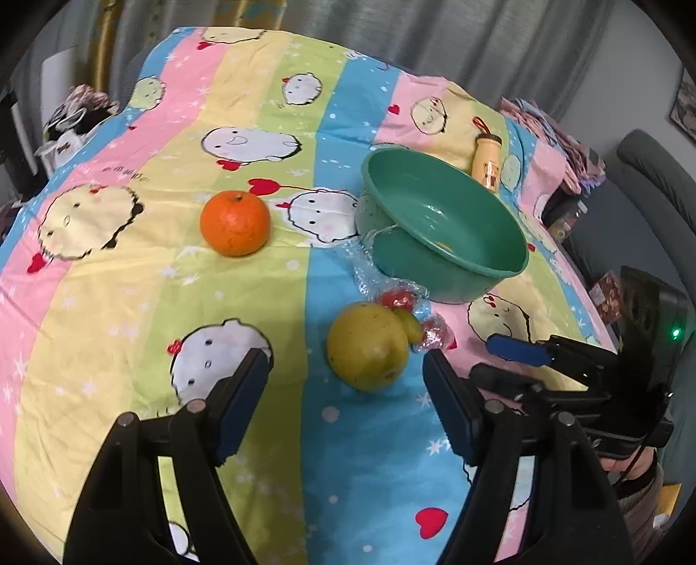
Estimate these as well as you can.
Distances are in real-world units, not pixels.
Going straight from pixel (x=269, y=261) to pixel (x=444, y=254) covers 5.8 inches.
The camera's distance to pixel (x=149, y=345) comes out to 5.8 inches.
In the real scene, pixel (x=266, y=347) and pixel (x=233, y=322) are separated by 1.3 inches, point to point.
